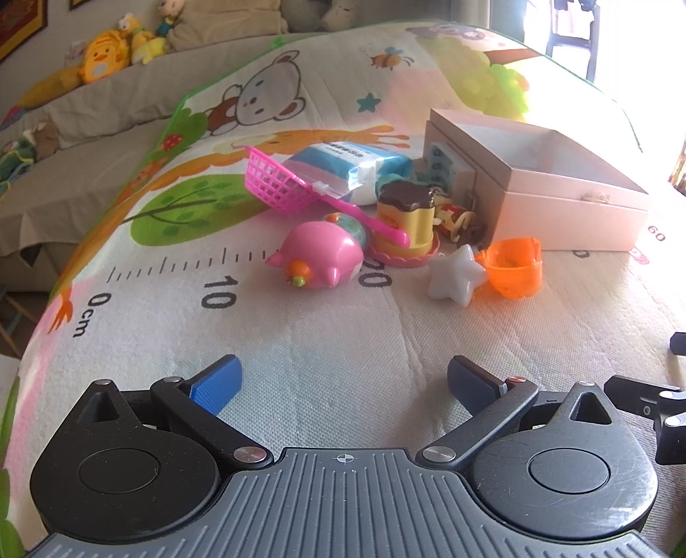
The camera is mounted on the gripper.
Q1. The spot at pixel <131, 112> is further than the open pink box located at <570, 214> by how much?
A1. 776 mm.

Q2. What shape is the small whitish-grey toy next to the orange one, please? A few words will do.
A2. A five-pointed star

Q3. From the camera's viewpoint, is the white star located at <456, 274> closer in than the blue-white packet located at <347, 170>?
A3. Yes.

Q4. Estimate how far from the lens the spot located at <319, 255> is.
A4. 179 mm.

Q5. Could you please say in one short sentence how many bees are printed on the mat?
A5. There is one bee printed on the mat.

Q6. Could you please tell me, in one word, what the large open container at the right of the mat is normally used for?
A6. Storage

